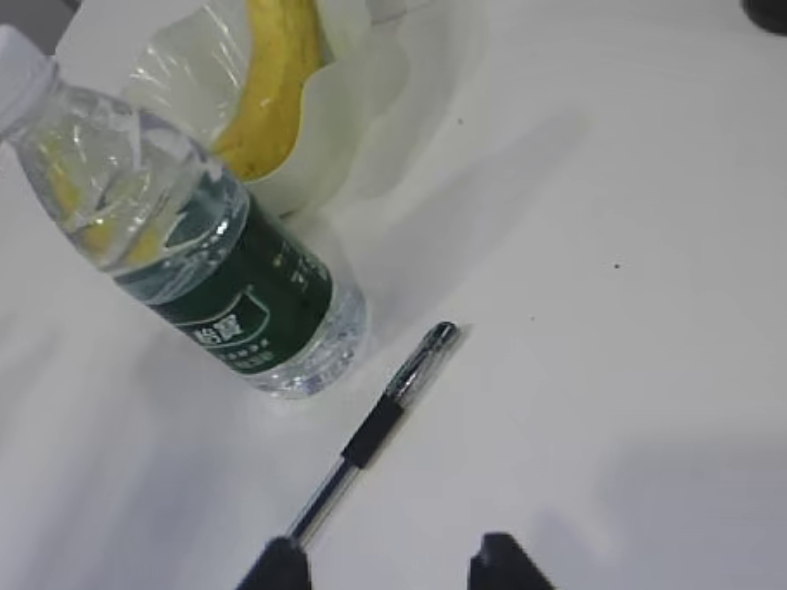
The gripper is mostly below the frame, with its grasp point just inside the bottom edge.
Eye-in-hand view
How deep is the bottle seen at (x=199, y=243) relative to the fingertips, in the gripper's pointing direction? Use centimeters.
The bottle seen at (x=199, y=243): 20cm.
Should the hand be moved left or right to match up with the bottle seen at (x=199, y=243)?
left
